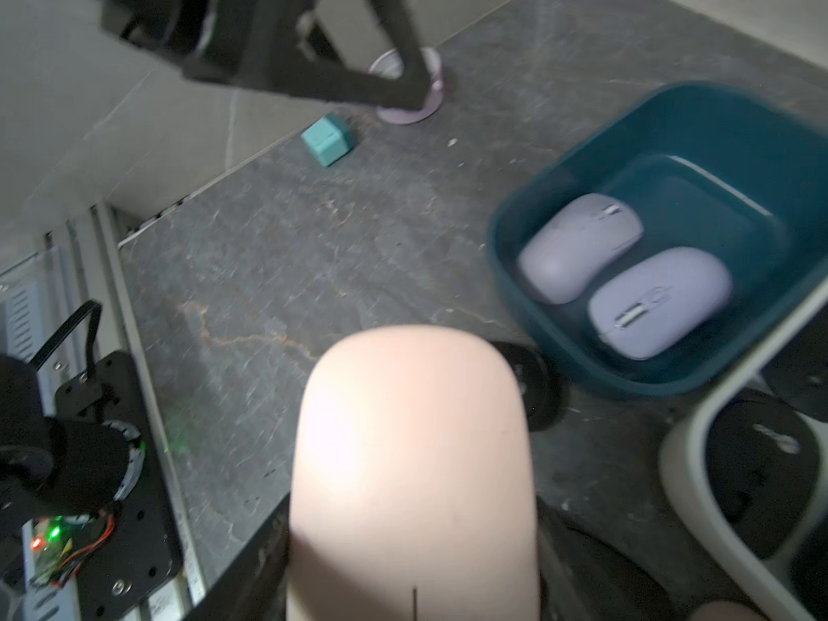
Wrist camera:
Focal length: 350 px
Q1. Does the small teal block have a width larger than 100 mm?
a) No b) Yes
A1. a)

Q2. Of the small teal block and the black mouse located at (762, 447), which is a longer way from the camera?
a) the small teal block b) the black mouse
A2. a)

